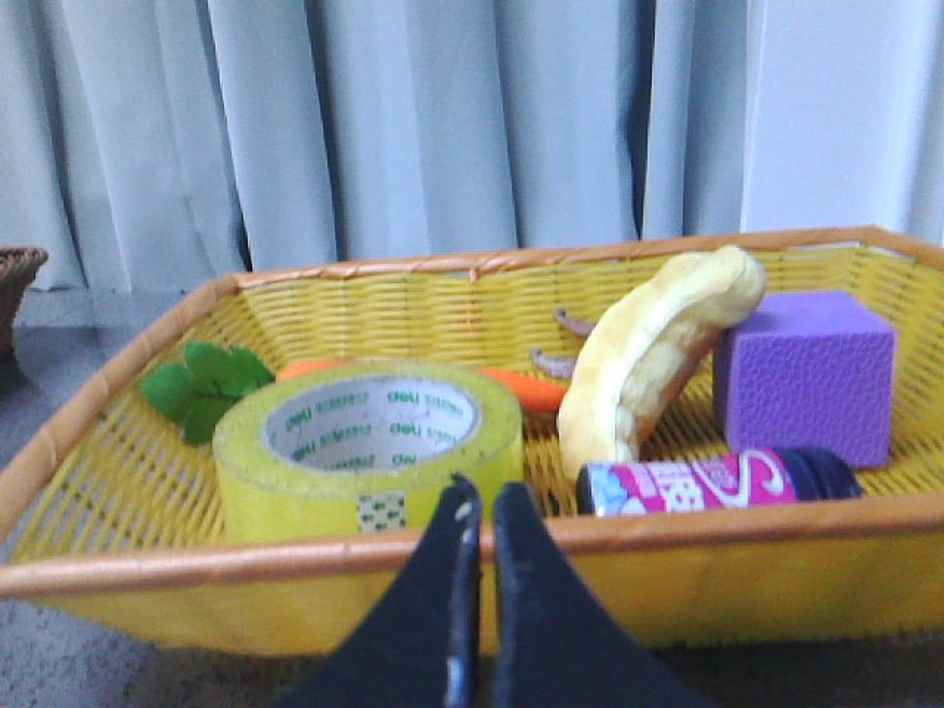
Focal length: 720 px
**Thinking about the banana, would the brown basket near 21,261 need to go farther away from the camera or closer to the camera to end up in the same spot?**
closer

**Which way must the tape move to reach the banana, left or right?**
right

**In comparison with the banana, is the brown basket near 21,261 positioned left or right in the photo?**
left

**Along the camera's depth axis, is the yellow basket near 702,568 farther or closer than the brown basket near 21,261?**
closer

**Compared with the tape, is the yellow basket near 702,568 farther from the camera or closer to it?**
closer

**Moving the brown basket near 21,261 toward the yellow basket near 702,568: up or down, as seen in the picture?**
down

